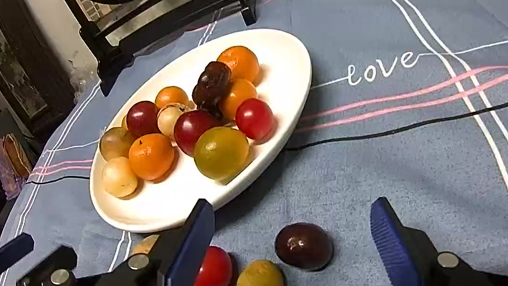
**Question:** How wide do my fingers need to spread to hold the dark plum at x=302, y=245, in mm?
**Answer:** My estimate is 32 mm.

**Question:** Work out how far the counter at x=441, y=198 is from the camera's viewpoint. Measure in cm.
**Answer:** Depth: 14.9 cm.

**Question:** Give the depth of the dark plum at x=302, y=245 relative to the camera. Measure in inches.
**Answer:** Approximately 5.5 in.

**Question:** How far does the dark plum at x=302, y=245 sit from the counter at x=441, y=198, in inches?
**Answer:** approx 3.3 in

